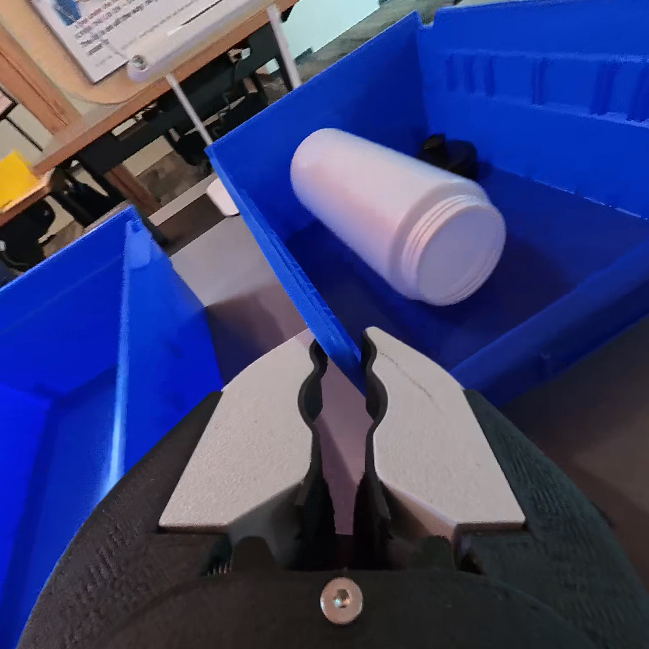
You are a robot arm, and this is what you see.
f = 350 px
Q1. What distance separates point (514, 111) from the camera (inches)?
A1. 10.2 in

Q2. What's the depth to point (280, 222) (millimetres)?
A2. 361 mm

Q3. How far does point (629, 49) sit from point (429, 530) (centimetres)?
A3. 24.9 cm

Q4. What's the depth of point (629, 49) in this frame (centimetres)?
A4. 18.0 cm

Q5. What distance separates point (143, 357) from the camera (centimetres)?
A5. 16.8 cm

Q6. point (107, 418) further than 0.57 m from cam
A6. no

